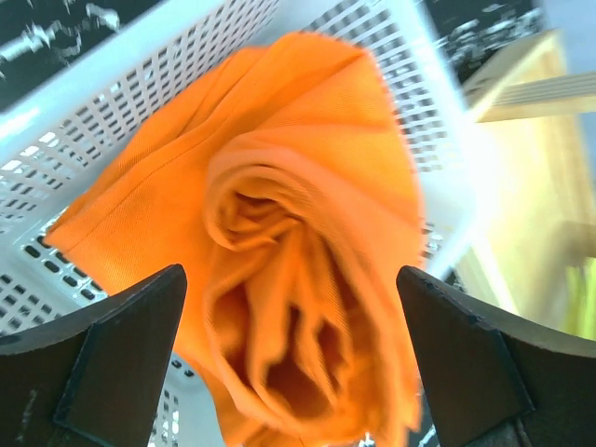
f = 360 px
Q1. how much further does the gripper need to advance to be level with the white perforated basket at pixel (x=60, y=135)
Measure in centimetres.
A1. 7.2 cm

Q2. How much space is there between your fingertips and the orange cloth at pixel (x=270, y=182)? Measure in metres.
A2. 0.075 m

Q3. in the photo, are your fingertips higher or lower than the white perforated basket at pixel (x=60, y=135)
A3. Lower

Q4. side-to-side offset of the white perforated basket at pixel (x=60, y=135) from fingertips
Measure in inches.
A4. Left: 4.7 in

